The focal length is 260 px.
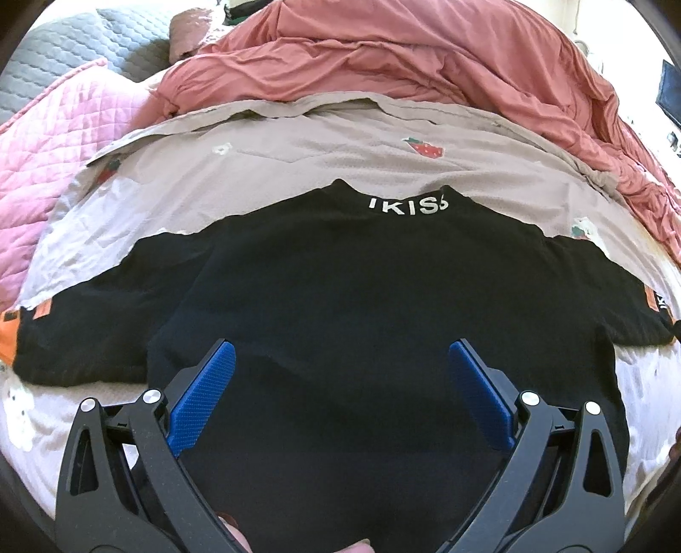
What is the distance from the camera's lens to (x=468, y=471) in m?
0.115

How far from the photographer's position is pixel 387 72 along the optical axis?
430 mm

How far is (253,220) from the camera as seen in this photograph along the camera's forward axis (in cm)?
24.2

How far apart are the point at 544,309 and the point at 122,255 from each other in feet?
1.483

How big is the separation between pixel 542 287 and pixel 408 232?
152 millimetres

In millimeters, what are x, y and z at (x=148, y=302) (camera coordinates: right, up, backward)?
(-163, -26, -179)

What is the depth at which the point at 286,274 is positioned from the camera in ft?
0.684

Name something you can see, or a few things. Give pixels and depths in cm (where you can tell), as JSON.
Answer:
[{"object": "rumpled red duvet", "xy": [404, 55], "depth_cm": 38.7}, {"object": "black sweater", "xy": [349, 289], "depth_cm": 20.2}, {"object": "pink quilted blanket", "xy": [46, 141]}, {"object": "collar", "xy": [406, 205], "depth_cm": 26.3}]

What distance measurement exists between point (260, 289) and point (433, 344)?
137 millimetres

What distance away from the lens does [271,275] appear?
0.208 m

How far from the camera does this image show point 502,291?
0.203 m

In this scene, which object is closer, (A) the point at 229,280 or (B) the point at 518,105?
(A) the point at 229,280

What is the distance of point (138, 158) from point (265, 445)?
480 mm

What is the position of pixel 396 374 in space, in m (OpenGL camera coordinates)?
(0.037, -0.068, -0.162)

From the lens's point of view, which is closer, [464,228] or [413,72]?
[464,228]

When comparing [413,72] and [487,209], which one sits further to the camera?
[413,72]

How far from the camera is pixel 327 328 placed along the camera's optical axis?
0.598 ft

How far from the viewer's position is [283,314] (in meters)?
0.187
